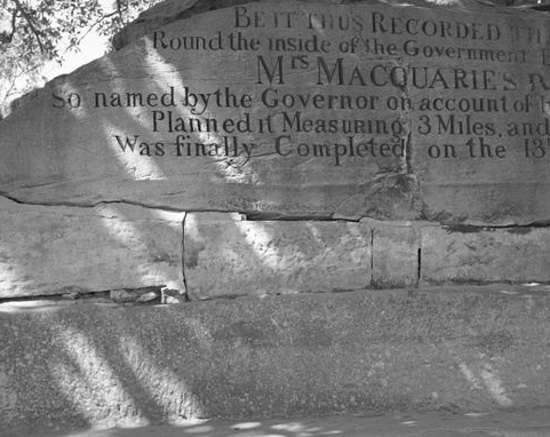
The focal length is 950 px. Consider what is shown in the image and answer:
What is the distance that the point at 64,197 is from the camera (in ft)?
14.1

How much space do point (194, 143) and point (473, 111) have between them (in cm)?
131

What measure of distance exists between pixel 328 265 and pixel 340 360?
49 cm

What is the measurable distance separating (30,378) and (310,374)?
1.12 meters

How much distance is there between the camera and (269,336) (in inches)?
156

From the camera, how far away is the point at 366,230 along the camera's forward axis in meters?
4.27

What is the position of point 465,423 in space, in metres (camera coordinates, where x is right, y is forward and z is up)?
(0.73, 3.58, -0.79)

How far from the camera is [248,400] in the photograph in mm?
3942

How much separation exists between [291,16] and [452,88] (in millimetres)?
833

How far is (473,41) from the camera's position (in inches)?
179

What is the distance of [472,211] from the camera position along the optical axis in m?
4.33

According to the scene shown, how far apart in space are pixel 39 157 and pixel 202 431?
1468mm

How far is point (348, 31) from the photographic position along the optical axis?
4502mm

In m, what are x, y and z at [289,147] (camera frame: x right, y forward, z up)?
(0.07, 4.34, 0.32)

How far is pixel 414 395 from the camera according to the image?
12.7ft

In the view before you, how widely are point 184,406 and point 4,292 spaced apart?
951 mm

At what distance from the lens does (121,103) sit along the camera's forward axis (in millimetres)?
4367

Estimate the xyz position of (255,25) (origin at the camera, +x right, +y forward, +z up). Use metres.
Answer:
(-0.09, 4.48, 0.90)
